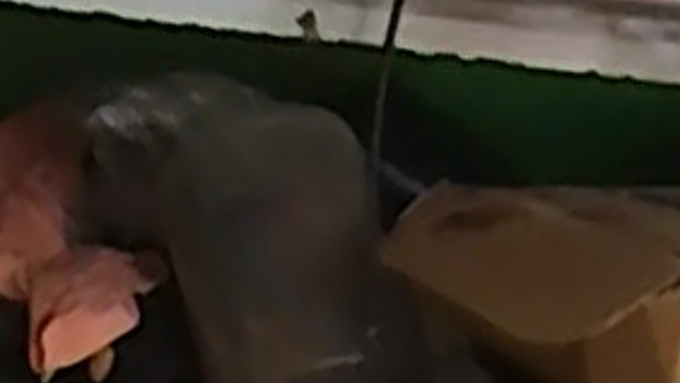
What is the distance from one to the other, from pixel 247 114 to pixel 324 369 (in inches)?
7.09

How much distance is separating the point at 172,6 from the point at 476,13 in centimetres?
14.6

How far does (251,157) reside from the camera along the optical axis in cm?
90.6

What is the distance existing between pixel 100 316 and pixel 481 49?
0.295 metres

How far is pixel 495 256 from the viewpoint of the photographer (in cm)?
71.5

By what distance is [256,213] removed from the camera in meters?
0.910

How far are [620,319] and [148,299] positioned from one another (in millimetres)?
339

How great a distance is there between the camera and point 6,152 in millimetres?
1066

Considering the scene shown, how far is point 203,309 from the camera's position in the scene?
921 millimetres

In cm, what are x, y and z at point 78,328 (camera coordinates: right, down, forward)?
(-15.3, 8.0, 86.0)

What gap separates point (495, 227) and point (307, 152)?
179mm

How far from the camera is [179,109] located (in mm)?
979

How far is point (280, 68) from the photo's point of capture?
792mm

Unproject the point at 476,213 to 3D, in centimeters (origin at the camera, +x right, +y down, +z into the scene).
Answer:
(7.0, 1.1, 76.7)

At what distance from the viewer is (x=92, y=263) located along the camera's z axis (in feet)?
2.992

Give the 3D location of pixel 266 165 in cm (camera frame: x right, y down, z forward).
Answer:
(-4.5, -1.6, 90.6)

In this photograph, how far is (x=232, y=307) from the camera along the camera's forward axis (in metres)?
0.902
